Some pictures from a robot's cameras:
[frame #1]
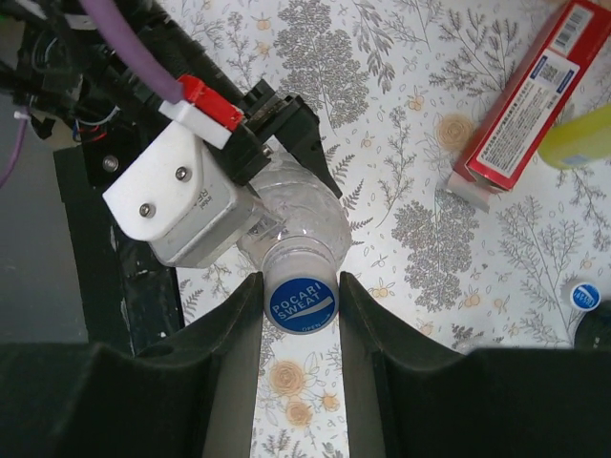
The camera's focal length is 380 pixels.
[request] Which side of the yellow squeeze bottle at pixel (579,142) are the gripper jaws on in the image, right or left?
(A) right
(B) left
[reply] (B) left
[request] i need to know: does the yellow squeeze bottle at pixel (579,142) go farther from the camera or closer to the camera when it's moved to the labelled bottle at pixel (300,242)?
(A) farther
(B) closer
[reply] (B) closer
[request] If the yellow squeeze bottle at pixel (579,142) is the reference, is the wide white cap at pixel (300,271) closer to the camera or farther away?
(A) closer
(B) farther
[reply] (A) closer
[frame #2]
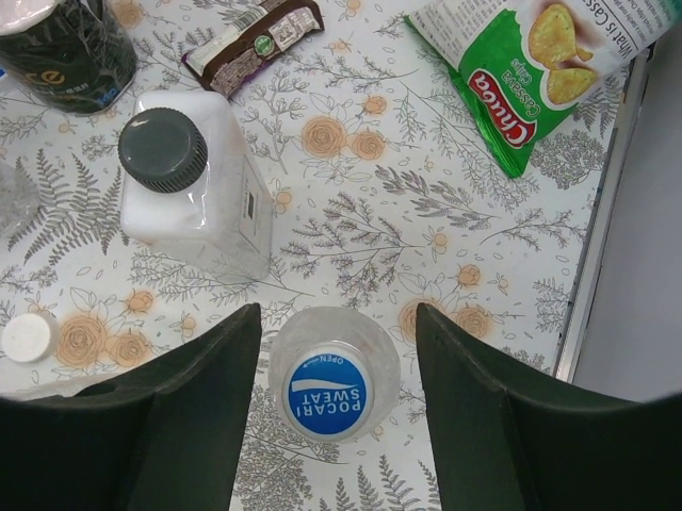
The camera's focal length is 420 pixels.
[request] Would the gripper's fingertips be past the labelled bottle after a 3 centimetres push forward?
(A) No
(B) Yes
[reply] (A) No
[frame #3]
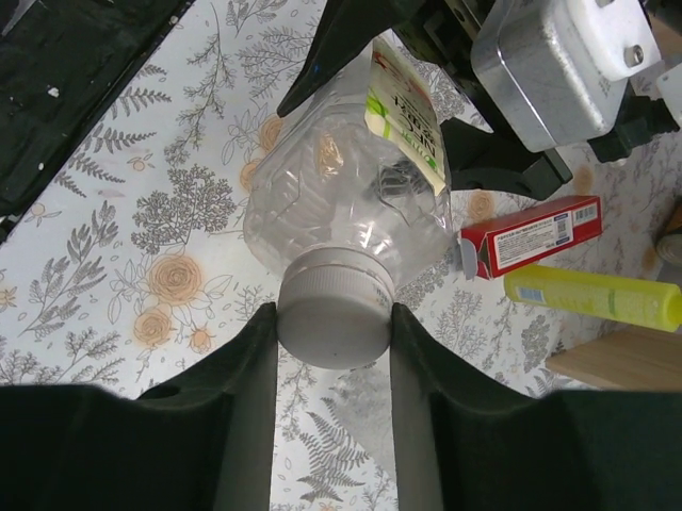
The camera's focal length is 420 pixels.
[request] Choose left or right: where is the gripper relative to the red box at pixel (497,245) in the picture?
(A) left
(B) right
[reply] (A) left
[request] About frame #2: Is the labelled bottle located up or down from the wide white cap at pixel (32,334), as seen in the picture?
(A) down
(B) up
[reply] (B) up
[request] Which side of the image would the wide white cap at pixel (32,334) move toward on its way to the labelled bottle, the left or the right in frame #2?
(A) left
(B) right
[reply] (B) right
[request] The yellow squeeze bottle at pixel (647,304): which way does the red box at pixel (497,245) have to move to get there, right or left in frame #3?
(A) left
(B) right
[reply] (B) right
